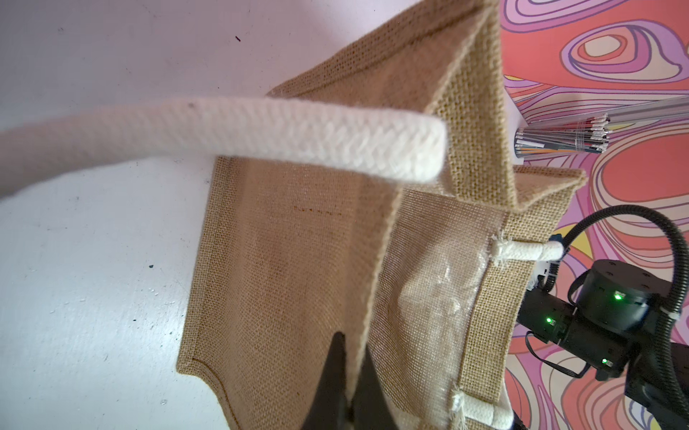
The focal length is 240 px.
How far is the surface at (341, 326) located from the surface at (517, 38)? Report lengths in centimeters. Digits only.
70.9

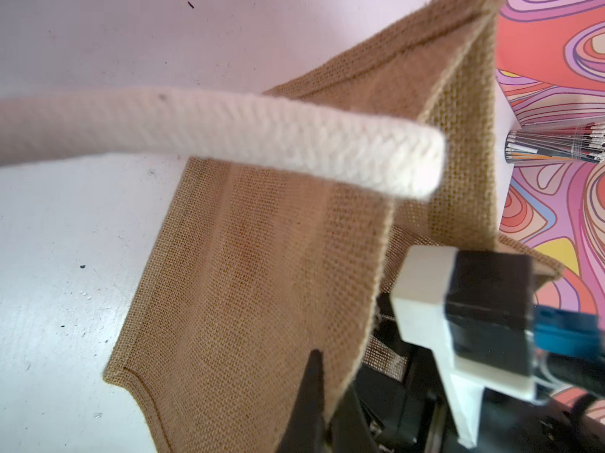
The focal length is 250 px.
How far is the surface at (114, 33) located from the surface at (323, 364)? Report lengths in centimeters. Digits only.
25.2

